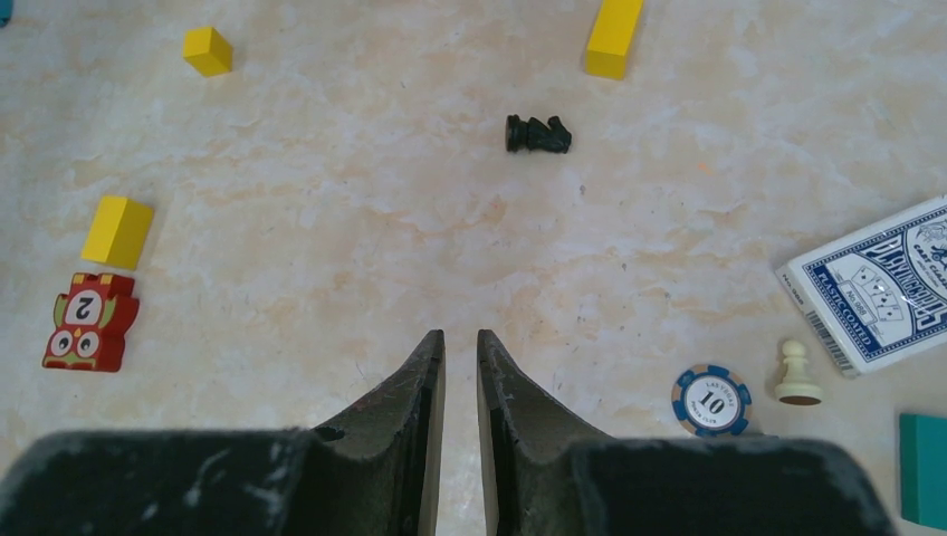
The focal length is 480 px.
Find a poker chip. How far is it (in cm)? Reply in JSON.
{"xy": [711, 401], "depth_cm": 25.9}
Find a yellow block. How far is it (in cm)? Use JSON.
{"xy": [116, 237], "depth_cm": 34.8}
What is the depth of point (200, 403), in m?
0.324
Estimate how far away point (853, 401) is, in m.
0.248
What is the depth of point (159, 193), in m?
0.379
